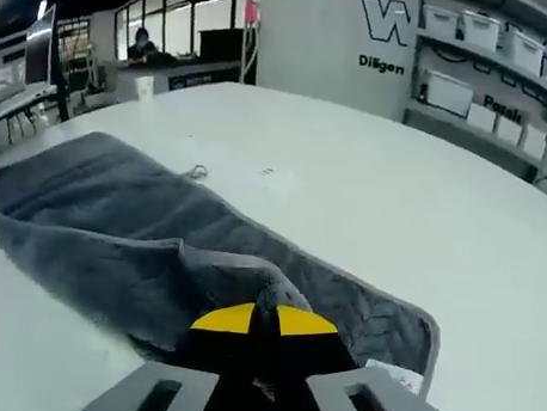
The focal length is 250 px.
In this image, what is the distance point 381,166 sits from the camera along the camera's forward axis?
1.424 feet

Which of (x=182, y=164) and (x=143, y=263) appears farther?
(x=182, y=164)

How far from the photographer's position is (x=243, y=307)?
0.106 meters

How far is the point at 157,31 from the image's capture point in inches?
156.81

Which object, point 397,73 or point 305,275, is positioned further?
point 397,73

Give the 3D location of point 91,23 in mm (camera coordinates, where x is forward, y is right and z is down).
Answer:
(3750, -4448, -4476)

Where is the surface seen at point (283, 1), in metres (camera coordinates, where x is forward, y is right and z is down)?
(2.022, 0.149, -2.133)

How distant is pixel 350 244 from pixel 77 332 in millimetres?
276

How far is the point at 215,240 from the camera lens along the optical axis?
0.793 feet

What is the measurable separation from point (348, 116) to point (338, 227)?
54.2 centimetres

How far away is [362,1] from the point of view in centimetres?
170.9

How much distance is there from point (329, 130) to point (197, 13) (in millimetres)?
4410

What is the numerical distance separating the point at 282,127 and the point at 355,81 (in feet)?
6.942

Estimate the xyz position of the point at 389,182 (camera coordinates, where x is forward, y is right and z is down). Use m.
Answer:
(0.390, 0.195, -0.037)

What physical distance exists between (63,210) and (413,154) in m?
0.665

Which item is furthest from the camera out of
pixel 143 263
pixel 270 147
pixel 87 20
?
pixel 87 20

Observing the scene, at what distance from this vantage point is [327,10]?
191.5 cm

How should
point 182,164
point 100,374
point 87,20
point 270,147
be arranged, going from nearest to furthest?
1. point 100,374
2. point 182,164
3. point 270,147
4. point 87,20

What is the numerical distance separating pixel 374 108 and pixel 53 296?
8.590 ft

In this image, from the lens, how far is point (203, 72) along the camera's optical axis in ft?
7.316

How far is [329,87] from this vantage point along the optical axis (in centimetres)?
238.6

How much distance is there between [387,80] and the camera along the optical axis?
6.616 ft

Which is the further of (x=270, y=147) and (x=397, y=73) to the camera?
(x=397, y=73)
